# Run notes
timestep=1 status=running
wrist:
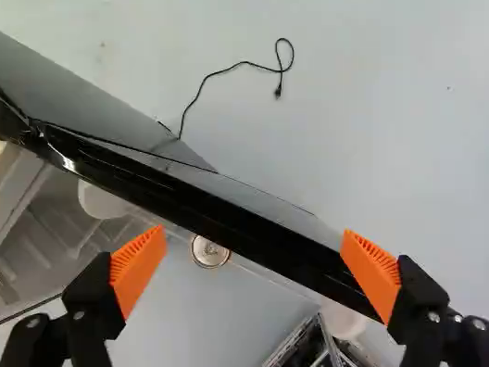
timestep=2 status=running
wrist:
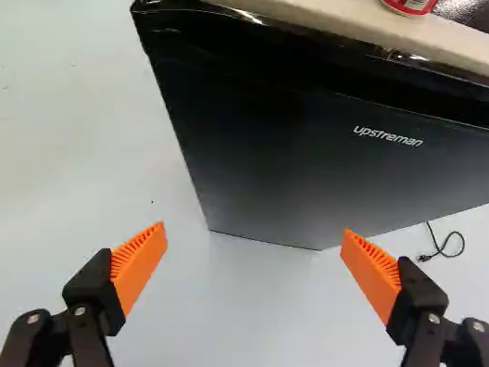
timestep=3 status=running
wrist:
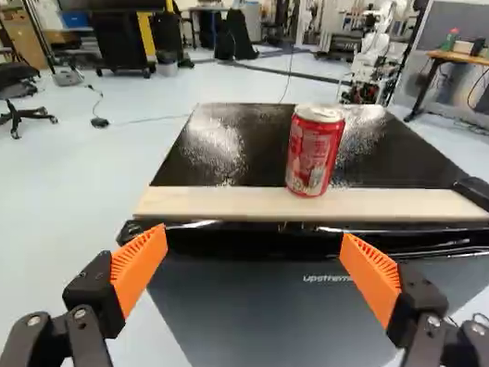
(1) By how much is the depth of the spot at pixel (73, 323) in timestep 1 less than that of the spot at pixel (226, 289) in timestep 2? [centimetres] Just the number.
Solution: 69.1
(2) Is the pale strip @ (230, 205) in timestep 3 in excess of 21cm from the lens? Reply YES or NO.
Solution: YES.
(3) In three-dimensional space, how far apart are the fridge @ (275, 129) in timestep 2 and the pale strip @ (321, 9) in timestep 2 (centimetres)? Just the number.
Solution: 11.4
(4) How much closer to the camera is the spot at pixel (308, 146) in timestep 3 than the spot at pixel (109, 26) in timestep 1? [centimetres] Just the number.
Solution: 94.6
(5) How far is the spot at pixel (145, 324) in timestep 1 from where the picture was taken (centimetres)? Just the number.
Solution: 103.2
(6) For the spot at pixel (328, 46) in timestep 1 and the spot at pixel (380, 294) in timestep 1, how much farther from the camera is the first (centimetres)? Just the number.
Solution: 87.6
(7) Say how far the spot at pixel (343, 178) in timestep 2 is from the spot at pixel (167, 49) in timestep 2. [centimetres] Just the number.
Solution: 27.3
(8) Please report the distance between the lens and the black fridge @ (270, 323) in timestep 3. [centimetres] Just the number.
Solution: 34.2
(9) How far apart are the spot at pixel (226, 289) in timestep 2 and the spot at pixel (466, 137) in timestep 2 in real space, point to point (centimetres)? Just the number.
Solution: 77.9
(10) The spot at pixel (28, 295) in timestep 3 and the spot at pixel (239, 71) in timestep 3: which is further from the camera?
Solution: spot at pixel (239, 71) in timestep 3
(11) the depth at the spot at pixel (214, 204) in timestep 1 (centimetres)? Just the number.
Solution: 22.5
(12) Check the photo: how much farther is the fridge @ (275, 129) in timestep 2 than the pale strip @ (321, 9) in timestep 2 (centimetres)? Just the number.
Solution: 7.3
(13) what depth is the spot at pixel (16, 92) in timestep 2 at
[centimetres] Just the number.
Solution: 103.9
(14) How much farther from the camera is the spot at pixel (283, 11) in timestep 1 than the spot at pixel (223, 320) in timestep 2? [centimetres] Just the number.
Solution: 28.1
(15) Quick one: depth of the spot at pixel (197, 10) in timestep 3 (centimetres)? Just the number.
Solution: 586.2
